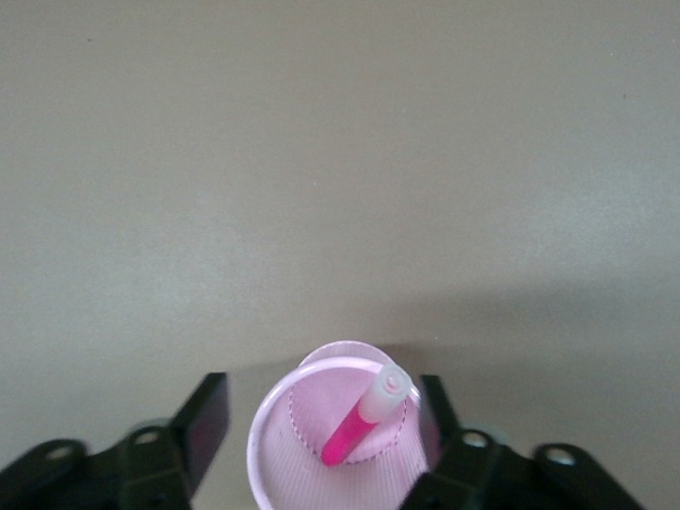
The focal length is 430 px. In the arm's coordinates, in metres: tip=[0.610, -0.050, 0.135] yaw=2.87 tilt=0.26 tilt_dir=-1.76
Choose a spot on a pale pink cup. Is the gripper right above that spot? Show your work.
Pale pink cup: pixel (275, 482)
Going straight down, the gripper lands at: (340, 371)
Error right in the image: about -0.031 m
Error up in the image: about -0.047 m
Image right, in the arm's axes = (cos(yaw), sin(yaw)) = (cos(2.87), sin(2.87)) = (-0.963, 0.268)
Image up, in the arm's axes = (-sin(yaw), cos(yaw)) = (-0.268, -0.963)
Move = error right * image right + error up * image up = -0.031 * (-0.963, 0.268) + (-0.047) * (-0.268, -0.963) = (0.042, 0.037) m
Goal = tip + move = (0.610, -0.050) + (0.042, 0.037) = (0.652, -0.013) m
Distance to move = sqrt(0.042^2 + 0.037^2) = 0.056 m
Lined up (within 0.02 m)? 0.056 >= 0.02, so no
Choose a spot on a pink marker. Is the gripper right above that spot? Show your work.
Pink marker: pixel (367, 419)
Going straight down, the gripper lands at: (340, 371)
Error right in the image: about 0.016 m
Error up in the image: about -0.014 m
Image right, in the arm's axes = (cos(yaw), sin(yaw)) = (cos(2.87), sin(2.87)) = (-0.963, 0.268)
Image up, in the arm's axes = (-sin(yaw), cos(yaw)) = (-0.268, -0.963)
Move = error right * image right + error up * image up = 0.016 * (-0.963, 0.268) + (-0.014) * (-0.268, -0.963) = (-0.012, 0.018) m
Goal = tip + move = (0.610, -0.050) + (-0.012, 0.018) = (0.598, -0.032) m
Distance to move = sqrt((-0.012)^2 + 0.018^2) = 0.022 m
Lined up (within 0.02 m)? 0.022 >= 0.02, so no
